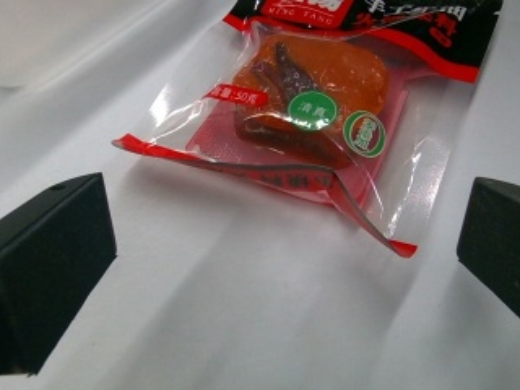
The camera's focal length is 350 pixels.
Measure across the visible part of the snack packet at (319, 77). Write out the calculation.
True size ≈ 12.3 cm
Opposite edges: (206, 34), (455, 129)
Size in pixels = √((455 − 206)² + (129 − 34)²) = 267 px
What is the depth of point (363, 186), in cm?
12.0
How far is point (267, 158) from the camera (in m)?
0.131
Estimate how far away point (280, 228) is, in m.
0.129
